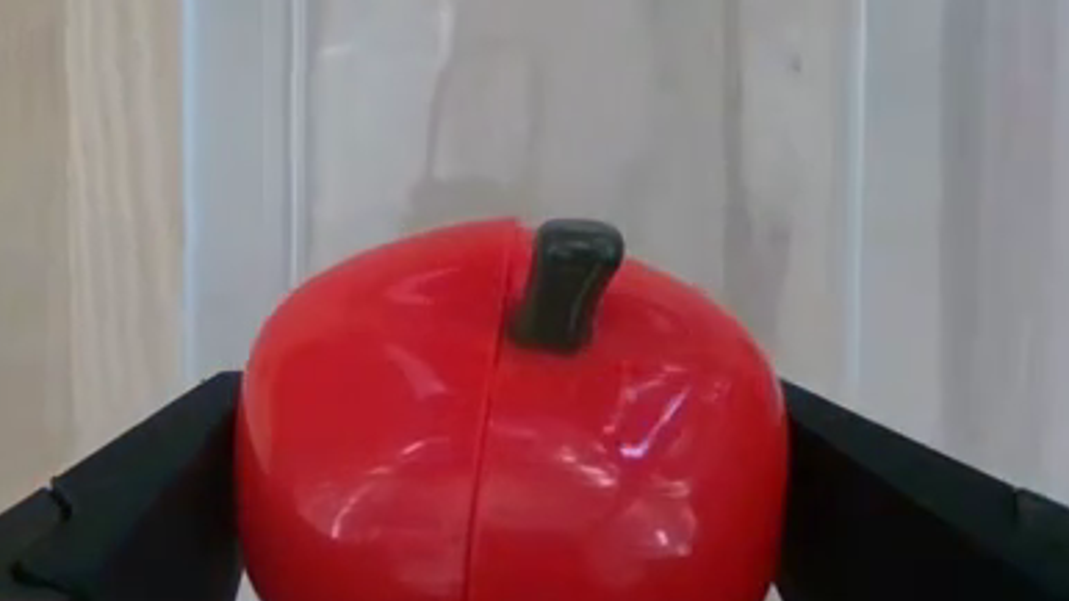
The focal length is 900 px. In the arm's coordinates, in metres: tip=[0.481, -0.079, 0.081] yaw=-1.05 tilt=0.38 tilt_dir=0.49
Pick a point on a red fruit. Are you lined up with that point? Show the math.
Red fruit: at (516, 441)
Going straight down, the gripper lands at: (516, 425)
Error right in the picture: about -0.003 m
Error up in the picture: about 0.003 m
Picture right, in the arm's axes = (cos(yaw), sin(yaw)) = (cos(-1.05), sin(-1.05)) = (0.498, -0.867)
Picture up, in the arm's axes = (-sin(yaw), cos(yaw)) = (0.867, 0.498)
Move = error right * picture right + error up * picture up = -0.003 * (0.498, -0.867) + 0.003 * (0.867, 0.498) = (0.001, 0.004) m
Target = tip + move = (0.481, -0.079) + (0.001, 0.004) = (0.482, -0.075) m
Length of the move = sqrt(0.001^2 + 0.004^2) = 0.004 m
Lined up (within 0.02 m)? 0.004 < 0.02, so yes
